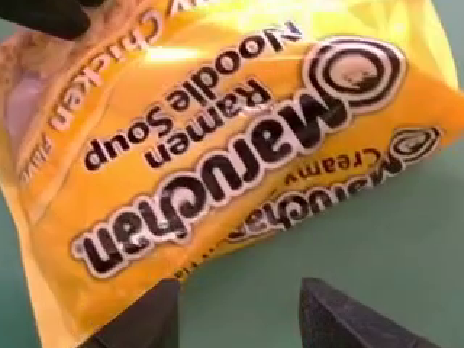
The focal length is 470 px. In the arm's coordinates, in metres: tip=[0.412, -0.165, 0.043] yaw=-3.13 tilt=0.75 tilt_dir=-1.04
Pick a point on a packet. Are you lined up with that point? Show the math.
Packet: at (271, 73)
Going straight down, the gripper lands at: (295, 319)
Offset right in the image ≈ 0.009 m (measured parallel to the ground, though from here the point appears left of the landing spot)
Offset up in the image ≈ 0.057 m
Image right, in the arm's axes = (cos(yaw), sin(yaw)) = (cos(-3.13), sin(-3.13)) = (-1.000, -0.012)
Image up, in the arm's axes = (-sin(yaw), cos(yaw)) = (0.012, -1.000)
Move = offset right × image right + offset up × image up = 0.009 × (-1.000, -0.012) + 0.057 × (0.012, -1.000) = (-0.008, -0.057) m
New position = tip + move = (0.412, -0.165) + (-0.008, -0.057) = (0.404, -0.222) m
Length of the move = √((-0.008)² + (-0.057)²) = 0.058 m
Lined up (within 0.02 m)? 0.058 ≥ 0.02, so no
